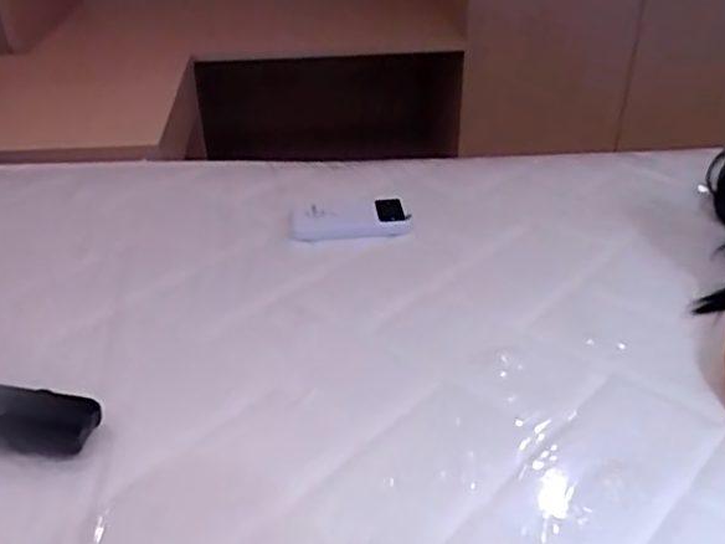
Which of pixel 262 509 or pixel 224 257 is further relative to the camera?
pixel 224 257

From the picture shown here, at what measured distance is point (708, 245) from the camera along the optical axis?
855 millimetres

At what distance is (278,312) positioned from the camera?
757 millimetres

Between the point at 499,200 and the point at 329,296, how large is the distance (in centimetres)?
33.8

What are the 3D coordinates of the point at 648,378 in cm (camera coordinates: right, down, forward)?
(26.7, 9.9, 66.7)

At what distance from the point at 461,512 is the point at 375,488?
7.0cm

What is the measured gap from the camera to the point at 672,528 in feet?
1.712

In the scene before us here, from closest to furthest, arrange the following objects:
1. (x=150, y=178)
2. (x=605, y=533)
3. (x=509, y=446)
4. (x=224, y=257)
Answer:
(x=605, y=533) < (x=509, y=446) < (x=224, y=257) < (x=150, y=178)

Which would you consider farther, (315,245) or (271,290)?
(315,245)

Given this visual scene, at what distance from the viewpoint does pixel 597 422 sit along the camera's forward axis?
0.613m

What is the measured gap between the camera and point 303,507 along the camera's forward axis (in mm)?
557

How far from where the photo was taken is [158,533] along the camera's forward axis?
544 millimetres

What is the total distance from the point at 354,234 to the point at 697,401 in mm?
442

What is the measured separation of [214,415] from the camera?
0.649 m

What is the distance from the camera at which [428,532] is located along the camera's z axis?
0.528m

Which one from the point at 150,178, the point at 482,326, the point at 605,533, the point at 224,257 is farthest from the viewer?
the point at 150,178

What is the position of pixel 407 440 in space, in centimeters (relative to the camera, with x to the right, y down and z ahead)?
(3.8, 14.1, 60.3)

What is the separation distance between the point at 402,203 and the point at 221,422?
1.381 ft

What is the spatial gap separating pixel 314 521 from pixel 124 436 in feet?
0.652

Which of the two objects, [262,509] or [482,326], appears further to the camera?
[482,326]

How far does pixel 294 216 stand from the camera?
0.942 m

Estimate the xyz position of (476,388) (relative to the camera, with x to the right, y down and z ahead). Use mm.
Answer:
(103, 106, 655)

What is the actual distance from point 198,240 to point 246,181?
173 millimetres
